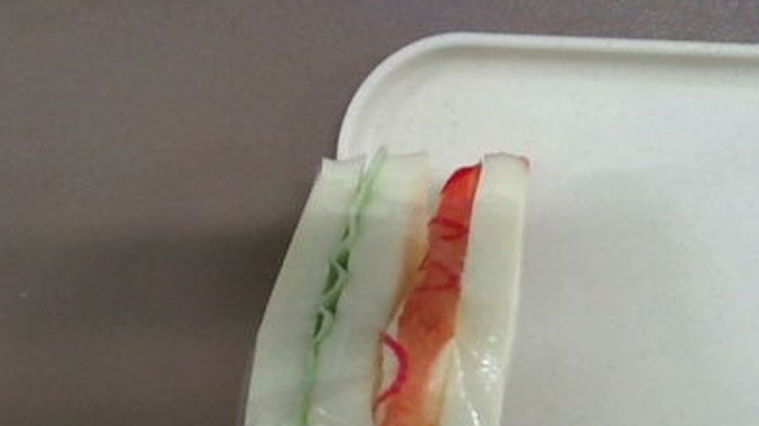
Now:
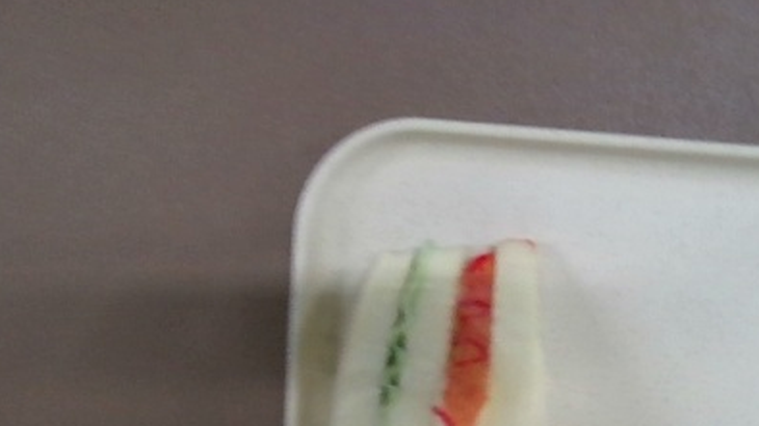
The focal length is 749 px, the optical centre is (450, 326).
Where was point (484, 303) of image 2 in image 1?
moved
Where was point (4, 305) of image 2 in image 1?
[31, 252]
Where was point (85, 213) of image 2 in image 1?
[111, 151]
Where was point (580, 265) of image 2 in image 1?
[631, 180]
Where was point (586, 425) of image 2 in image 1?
[639, 343]
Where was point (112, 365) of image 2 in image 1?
[149, 308]
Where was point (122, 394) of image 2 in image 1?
[161, 338]
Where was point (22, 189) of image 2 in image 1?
[41, 129]
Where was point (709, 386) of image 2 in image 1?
out of view
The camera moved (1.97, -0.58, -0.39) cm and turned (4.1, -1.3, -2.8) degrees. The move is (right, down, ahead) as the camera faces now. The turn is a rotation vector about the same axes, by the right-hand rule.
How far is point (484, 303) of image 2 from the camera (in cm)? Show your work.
In image 1: it moved, so can't triangulate
Depth by eye ≈ 19.5 cm
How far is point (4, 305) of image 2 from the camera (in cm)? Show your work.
In image 1: (31, 252)
Lens distortion: small
Without the rotation = (31, 252) rotated by (-4.1, 1.3, 2.8) degrees = (58, 287)
Disparity in x = 58 - 4 = 54 px
Pixels from centre = 58 - 450 = -392 px
Depth = (focal length × move right - pixels from centre × move ahead) / disparity = (749 × 1.97 - (-392) × (-0.39)) / 54 = (1475.53 - 152.88) / 54 = 1322.65 / 54 = 24.5 cm
